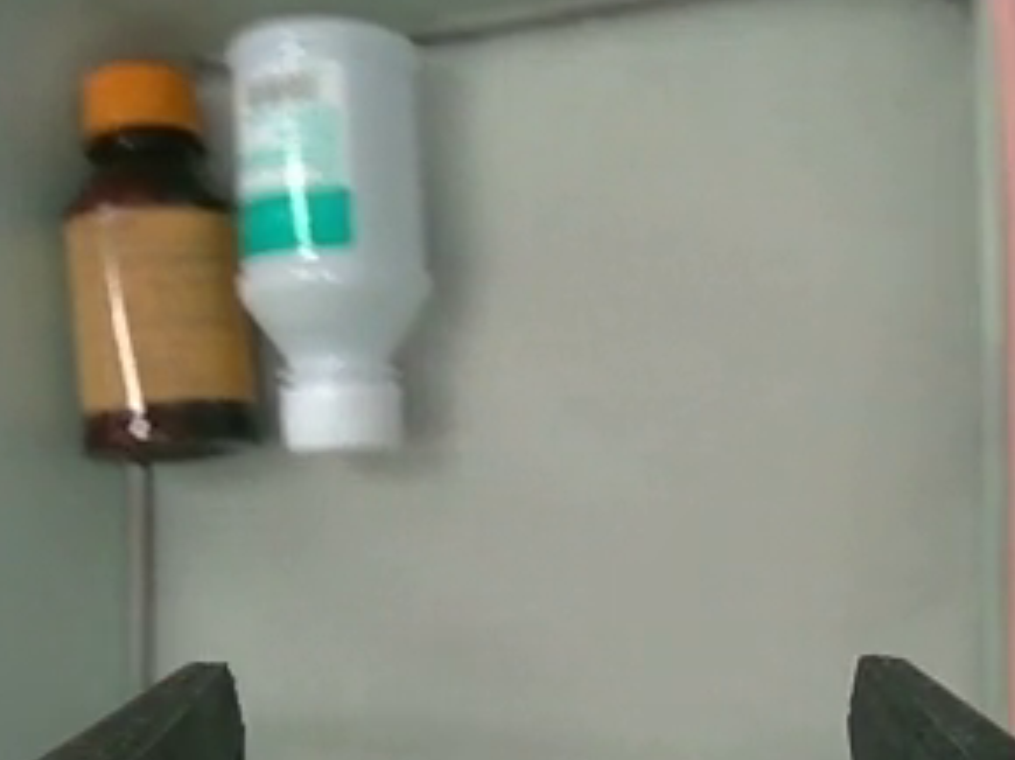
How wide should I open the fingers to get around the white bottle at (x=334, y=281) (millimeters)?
Around 43 millimeters
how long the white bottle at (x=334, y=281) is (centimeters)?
Around 10.0 centimeters
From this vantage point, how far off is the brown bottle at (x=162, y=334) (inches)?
Around 13.3 inches
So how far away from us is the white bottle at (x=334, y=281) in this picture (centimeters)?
Around 31.7 centimeters
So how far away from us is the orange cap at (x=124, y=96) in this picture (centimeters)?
Around 34.7 centimeters
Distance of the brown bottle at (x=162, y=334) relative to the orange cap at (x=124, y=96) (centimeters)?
Around 6.4 centimeters
